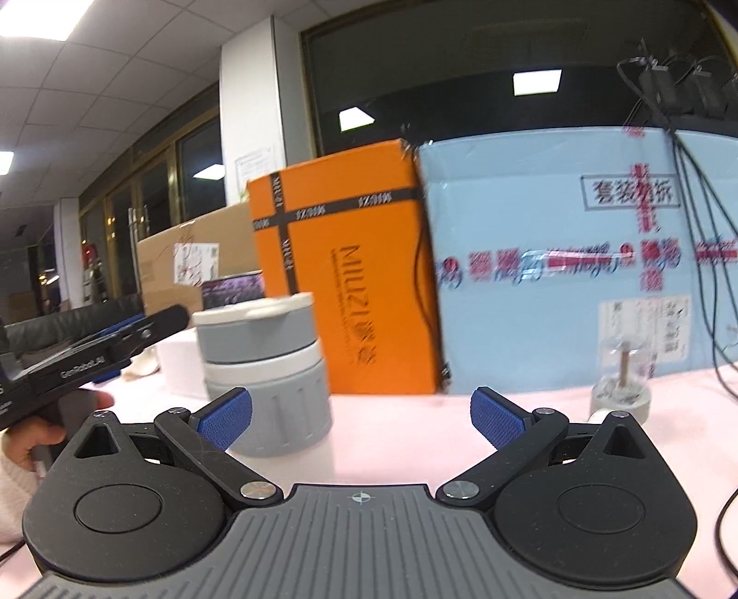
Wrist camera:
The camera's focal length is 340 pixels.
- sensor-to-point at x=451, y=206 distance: 347 mm
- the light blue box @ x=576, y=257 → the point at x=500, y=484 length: 334 mm
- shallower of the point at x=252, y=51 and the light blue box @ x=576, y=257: the light blue box @ x=576, y=257
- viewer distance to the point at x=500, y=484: 57 mm
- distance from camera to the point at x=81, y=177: 3325 mm
